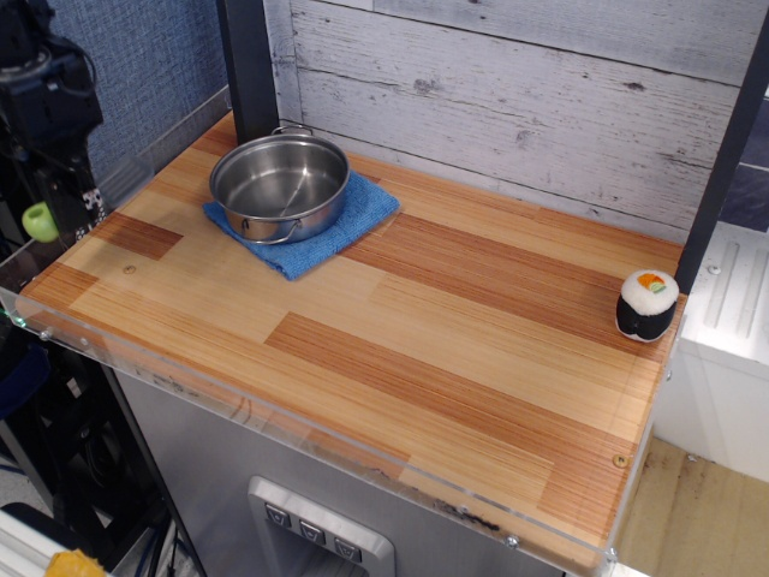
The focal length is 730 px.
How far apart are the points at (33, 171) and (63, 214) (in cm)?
4.0
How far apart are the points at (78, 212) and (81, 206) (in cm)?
0.4
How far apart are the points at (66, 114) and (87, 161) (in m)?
0.039
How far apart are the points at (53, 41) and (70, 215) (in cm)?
10.4
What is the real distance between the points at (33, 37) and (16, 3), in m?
0.024
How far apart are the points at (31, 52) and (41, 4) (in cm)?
2.8
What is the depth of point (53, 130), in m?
0.427
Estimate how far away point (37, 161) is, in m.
0.452
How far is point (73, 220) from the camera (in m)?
0.463
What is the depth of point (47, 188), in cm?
43.0
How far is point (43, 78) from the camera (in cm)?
40.7
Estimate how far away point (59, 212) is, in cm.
44.5
